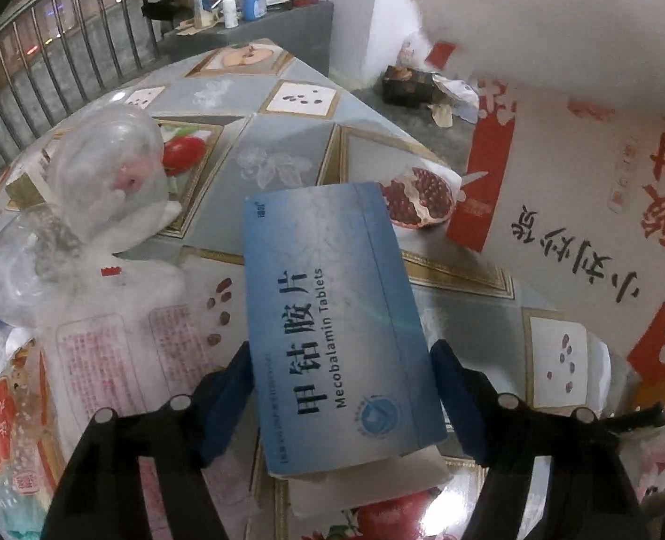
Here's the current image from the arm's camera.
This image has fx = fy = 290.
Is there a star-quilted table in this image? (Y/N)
N.

Depth of pixel x=221, y=215 from the viewer?
About 17.1 cm.

Find the table and give the pixel. It may not be in the frame, in which case answer N/A.
x=288, y=129

